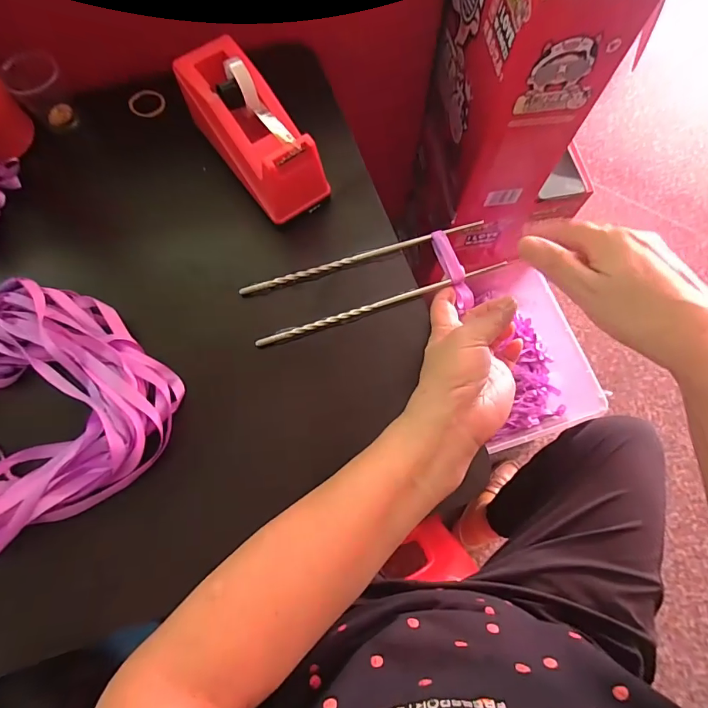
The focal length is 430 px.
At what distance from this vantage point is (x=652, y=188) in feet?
4.619

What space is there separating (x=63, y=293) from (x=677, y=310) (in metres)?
0.440

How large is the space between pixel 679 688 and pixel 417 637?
1.043m

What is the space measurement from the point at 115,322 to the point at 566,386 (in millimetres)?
730

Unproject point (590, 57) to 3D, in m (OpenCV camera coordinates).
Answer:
(0.210, -0.263, 0.380)

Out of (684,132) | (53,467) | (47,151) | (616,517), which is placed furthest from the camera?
(684,132)

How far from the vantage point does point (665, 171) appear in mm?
1439

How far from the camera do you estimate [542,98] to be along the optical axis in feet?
1.361

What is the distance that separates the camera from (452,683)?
0.275 m

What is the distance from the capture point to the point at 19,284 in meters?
0.356

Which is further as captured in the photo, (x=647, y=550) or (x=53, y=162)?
(x=647, y=550)

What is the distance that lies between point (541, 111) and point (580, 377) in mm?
490

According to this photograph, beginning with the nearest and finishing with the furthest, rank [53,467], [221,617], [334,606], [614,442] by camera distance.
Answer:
[221,617] → [334,606] → [53,467] → [614,442]

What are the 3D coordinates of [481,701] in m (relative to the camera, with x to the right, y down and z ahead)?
(0.072, 0.197, 0.244)

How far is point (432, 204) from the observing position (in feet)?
2.231

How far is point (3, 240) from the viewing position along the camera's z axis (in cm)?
43.3

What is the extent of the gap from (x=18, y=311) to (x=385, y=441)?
1.035 ft

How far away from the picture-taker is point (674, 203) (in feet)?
4.561

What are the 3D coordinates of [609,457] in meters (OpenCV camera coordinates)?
(0.343, 0.139, 0.577)

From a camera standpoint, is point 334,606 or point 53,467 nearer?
point 334,606

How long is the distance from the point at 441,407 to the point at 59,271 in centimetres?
45.3

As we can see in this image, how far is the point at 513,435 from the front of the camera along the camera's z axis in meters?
0.763

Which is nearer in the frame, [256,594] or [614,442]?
[256,594]
